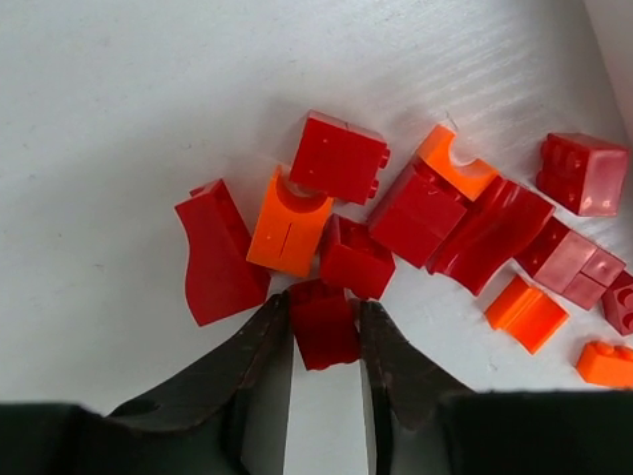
(1) Check whether the distance from the camera to the point at (549, 216) is below 9 cm.
Solution: No
(2) Which is at a greater distance from the camera, the point at (380, 359) or the point at (576, 85)?
Solution: point at (576, 85)
(3) Estimate how far from the lens the point at (432, 147) is. (in cm) Leave out the unit.
Solution: 12
(4) Give me the direct distance from the point at (105, 117) to the point at (549, 216). (in cm) Leave out the unit.
Solution: 11
(5) Give the range difference of the point at (105, 117) relative to the point at (601, 169). (in cm) Leave out the unit.
Solution: 2
(6) Please verify whether the lens is less than 19 cm from the point at (427, 390).
Solution: Yes
